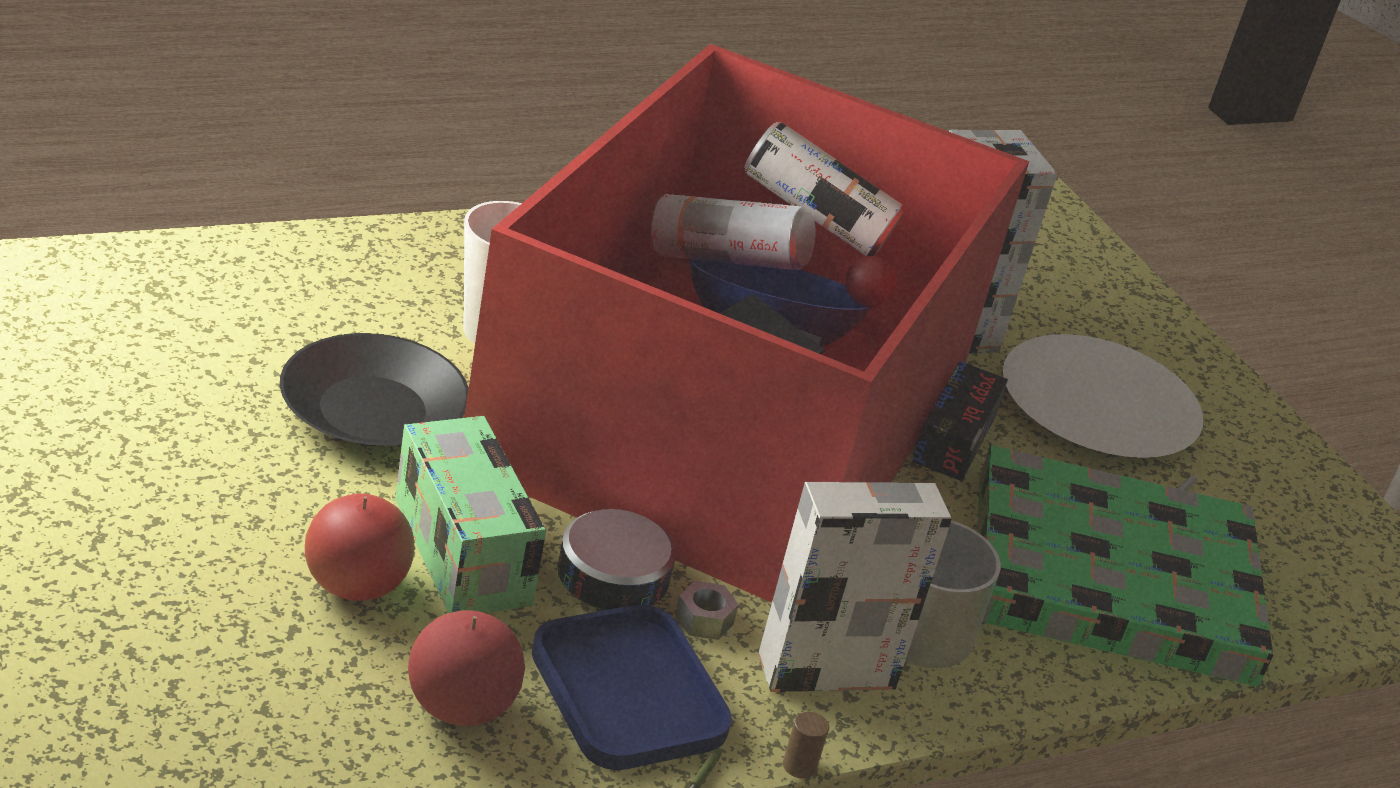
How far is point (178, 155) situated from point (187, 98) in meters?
0.19

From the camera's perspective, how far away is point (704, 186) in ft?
6.09

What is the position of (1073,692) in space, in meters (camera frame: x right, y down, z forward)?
(0.279, 0.223, 1.521)

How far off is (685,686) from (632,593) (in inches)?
3.29

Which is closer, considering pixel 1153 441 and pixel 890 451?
pixel 890 451

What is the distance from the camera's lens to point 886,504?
1.39 m

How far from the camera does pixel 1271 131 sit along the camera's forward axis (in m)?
4.02

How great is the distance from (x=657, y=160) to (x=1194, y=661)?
24.07 inches

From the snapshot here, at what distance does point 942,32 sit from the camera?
13.511ft

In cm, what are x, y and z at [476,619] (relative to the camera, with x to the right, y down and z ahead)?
(-14.9, 15.1, 136.2)

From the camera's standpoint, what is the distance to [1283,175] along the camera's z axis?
387.3cm

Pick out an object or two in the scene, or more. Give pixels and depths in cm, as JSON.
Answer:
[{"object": "box", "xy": [1125, 566], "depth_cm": 160.0}, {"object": "plate", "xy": [1103, 395], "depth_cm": 185.2}]

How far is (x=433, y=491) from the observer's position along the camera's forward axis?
4.815ft

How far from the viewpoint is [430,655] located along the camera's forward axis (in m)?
1.34

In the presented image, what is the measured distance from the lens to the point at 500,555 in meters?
1.44

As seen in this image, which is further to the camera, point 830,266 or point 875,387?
point 830,266

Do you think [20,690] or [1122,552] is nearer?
[20,690]

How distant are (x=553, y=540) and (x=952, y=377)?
0.41m
